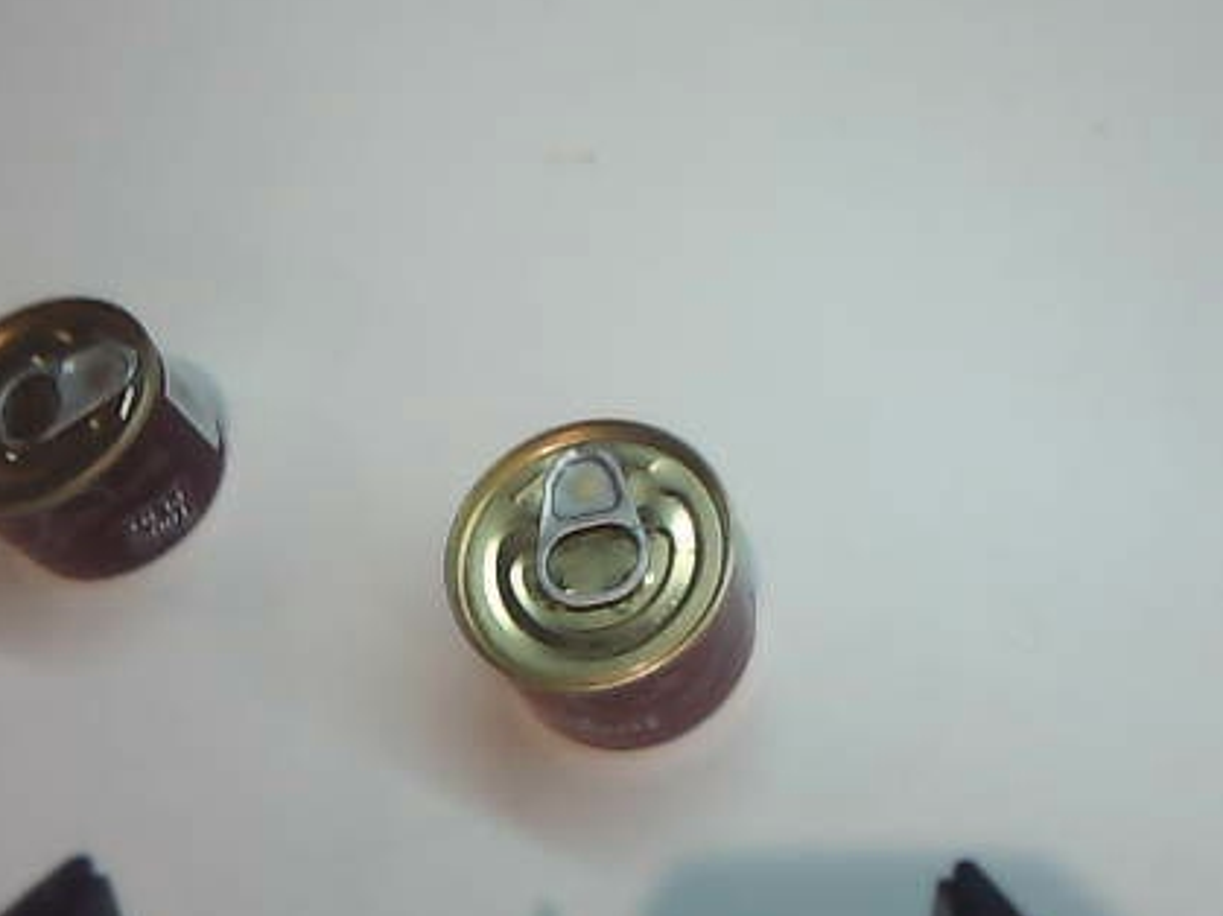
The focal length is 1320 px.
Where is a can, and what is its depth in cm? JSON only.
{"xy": [62, 433], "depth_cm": 28.3}
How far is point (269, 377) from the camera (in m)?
0.328
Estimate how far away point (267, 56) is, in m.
0.393
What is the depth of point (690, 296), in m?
0.316
